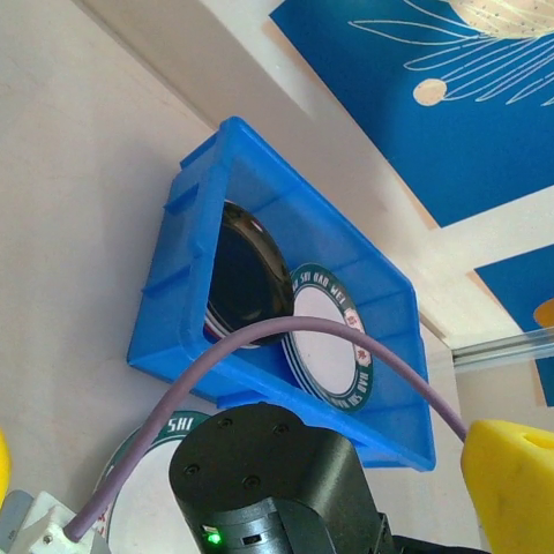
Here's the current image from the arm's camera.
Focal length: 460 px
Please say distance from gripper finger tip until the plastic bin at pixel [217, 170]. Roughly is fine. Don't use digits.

Three hundred eight millimetres

